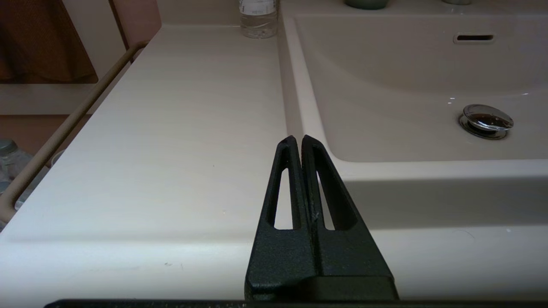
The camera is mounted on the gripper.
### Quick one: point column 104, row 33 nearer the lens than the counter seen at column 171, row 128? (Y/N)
N

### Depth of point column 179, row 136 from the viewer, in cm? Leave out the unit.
29.7

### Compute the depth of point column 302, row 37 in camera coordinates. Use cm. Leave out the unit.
42.7

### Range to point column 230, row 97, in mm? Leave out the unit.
354

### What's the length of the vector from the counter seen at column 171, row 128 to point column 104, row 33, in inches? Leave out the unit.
15.0

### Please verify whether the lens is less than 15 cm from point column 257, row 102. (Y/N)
N

